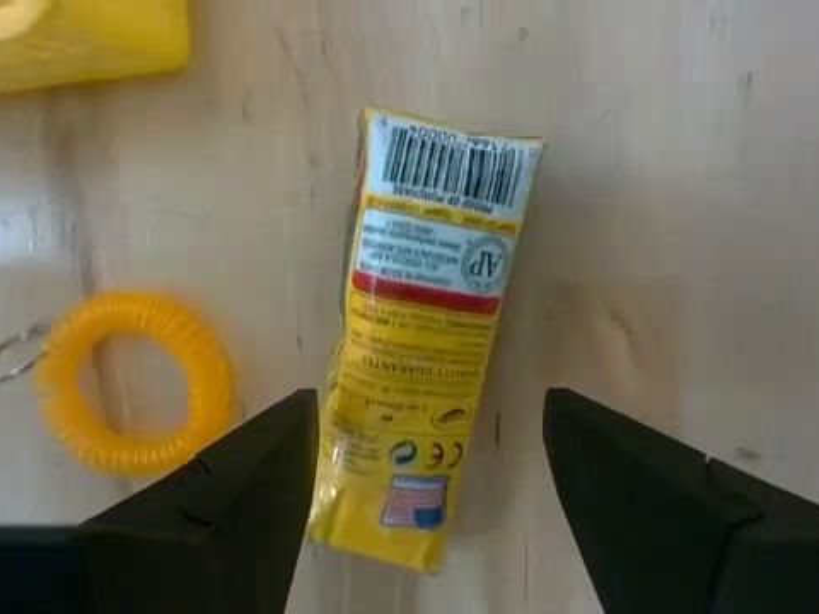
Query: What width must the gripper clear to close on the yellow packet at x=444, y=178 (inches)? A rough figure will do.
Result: 1 in
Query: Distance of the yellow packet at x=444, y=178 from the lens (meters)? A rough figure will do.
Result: 0.10 m
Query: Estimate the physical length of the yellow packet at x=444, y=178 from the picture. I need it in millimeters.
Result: 85 mm
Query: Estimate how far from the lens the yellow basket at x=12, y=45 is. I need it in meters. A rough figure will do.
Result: 0.11 m
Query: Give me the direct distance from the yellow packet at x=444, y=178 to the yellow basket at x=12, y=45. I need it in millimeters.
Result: 91 mm
